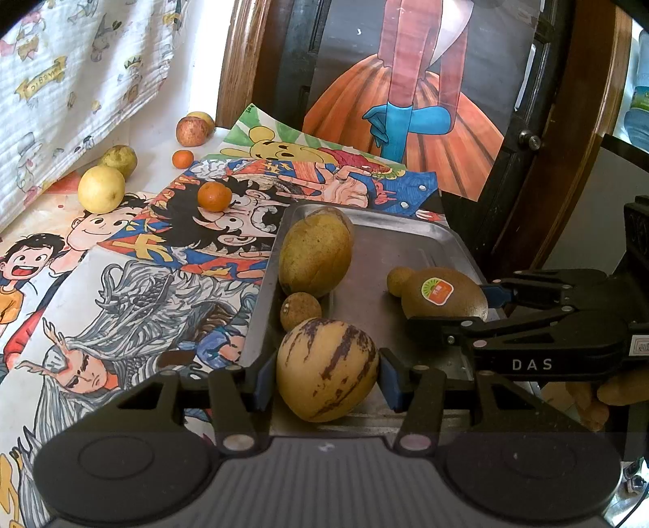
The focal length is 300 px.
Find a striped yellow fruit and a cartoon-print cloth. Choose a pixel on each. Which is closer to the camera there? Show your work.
Striped yellow fruit: pixel (327, 362), depth ≈ 12.2 cm
Cartoon-print cloth: pixel (172, 233), depth ≈ 25.7 cm
Comparison: 12.2 < 25.7
Answer: striped yellow fruit
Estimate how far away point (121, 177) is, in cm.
25.5
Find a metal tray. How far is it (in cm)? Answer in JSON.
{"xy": [386, 241], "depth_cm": 32.2}
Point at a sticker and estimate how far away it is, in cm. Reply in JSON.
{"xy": [436, 290], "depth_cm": 19.2}
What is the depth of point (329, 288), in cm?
21.7
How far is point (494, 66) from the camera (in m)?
0.602
